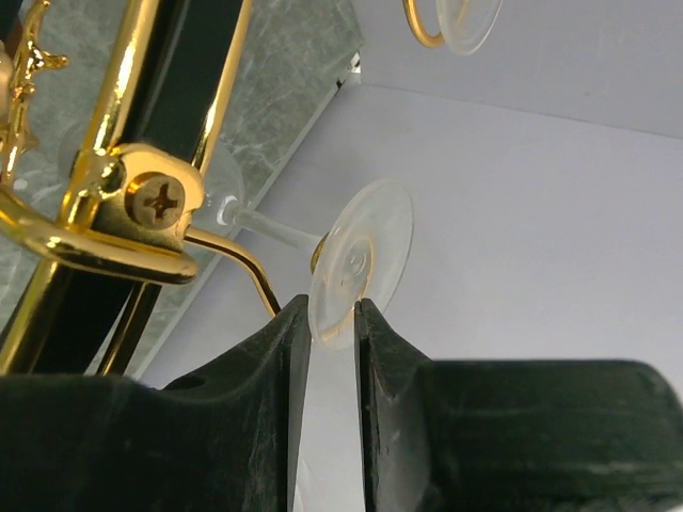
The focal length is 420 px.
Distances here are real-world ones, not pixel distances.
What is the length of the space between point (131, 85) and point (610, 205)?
0.453m

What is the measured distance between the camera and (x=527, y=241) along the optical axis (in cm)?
41.7

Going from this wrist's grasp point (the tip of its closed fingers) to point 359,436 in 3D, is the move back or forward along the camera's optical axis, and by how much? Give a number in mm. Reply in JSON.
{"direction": "forward", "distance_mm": 235}

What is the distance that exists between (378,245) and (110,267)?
0.118 metres

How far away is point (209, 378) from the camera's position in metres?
0.076

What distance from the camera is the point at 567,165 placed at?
43.8 centimetres

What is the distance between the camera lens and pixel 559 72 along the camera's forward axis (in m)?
0.425

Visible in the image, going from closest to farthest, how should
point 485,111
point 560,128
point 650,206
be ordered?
point 650,206
point 560,128
point 485,111

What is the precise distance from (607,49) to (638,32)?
0.027m

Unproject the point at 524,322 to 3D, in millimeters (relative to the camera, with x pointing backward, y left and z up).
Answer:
(-384, -161, -64)

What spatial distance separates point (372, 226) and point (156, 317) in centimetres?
35.3

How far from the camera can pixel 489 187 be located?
45.6cm

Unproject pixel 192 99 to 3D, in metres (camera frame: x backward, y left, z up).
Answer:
(-0.061, 0.023, 0.022)

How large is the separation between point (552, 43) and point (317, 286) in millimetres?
406

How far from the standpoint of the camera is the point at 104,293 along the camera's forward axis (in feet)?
0.200

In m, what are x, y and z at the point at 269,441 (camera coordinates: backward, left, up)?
(-0.074, 0.014, -0.033)

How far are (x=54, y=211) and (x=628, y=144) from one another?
1.732 ft

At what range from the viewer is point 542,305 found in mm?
386

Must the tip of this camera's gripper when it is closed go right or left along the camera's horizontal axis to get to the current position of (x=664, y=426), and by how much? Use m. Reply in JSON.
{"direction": "right", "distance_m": 0.027}

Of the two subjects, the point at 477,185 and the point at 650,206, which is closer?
the point at 650,206

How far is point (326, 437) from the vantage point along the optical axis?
392mm

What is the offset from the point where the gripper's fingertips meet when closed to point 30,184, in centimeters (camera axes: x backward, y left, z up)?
(-14.7, 22.5, 6.6)

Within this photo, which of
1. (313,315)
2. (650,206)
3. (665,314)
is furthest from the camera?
(650,206)

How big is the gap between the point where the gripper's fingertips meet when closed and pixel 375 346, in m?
0.055

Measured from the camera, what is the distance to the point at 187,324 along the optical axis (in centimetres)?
48.6

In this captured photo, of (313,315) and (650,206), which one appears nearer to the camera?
(313,315)
